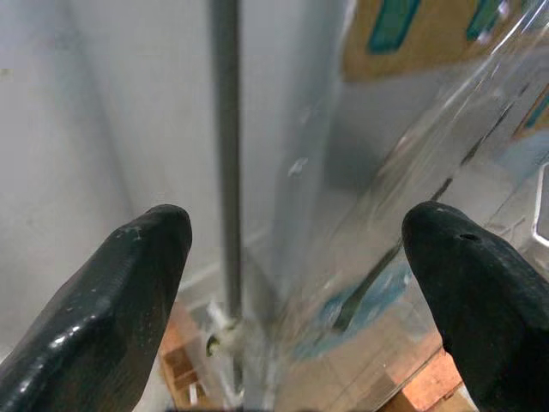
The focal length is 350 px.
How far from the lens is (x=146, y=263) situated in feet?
0.226

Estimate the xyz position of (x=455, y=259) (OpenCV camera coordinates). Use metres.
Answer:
(0.038, 0.012, 0.076)

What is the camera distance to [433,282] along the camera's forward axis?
8.4 centimetres

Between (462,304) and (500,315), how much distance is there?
1.0cm

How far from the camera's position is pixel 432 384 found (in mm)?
660

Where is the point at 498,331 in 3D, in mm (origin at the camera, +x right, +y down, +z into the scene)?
(40, 23, 63)

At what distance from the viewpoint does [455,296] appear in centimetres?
7.5

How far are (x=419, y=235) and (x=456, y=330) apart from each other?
26 mm

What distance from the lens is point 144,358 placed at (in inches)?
2.72

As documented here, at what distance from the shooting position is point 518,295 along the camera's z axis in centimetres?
6.1

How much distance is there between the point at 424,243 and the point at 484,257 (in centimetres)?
2.2

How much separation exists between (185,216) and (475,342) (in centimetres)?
7.2

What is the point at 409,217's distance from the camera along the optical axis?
0.339 ft

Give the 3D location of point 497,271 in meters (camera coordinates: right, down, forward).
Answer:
(0.041, 0.012, 0.065)

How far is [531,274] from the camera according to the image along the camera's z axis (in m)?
0.065

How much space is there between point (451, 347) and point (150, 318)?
65mm

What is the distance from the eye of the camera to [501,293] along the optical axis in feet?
0.206
